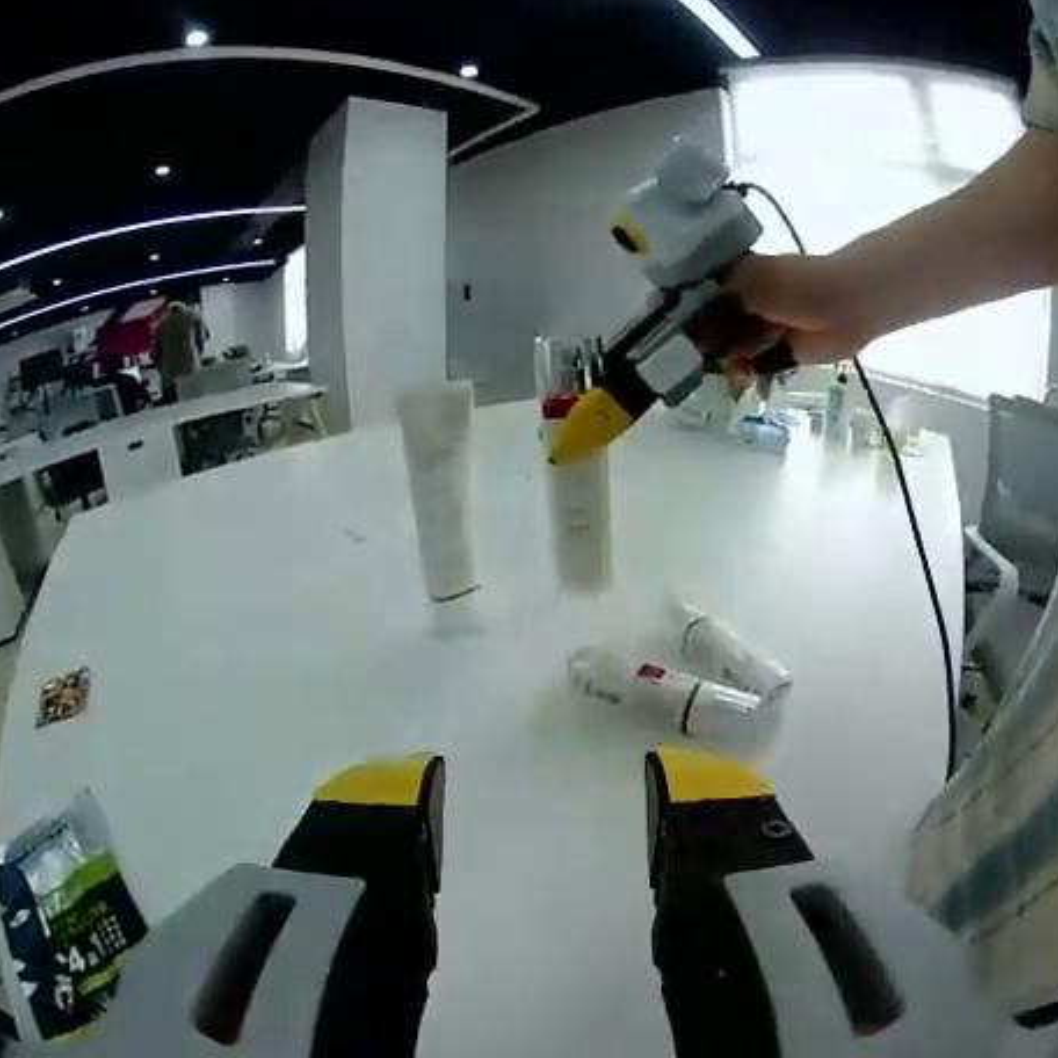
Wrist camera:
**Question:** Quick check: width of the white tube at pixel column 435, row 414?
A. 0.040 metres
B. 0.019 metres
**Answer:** A. 0.040 metres

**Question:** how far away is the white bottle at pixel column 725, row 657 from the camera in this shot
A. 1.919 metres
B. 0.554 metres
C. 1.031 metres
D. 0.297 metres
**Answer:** D. 0.297 metres

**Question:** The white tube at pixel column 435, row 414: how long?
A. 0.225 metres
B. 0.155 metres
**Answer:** B. 0.155 metres

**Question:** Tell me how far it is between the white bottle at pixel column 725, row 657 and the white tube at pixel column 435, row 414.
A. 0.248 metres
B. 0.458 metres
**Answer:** A. 0.248 metres

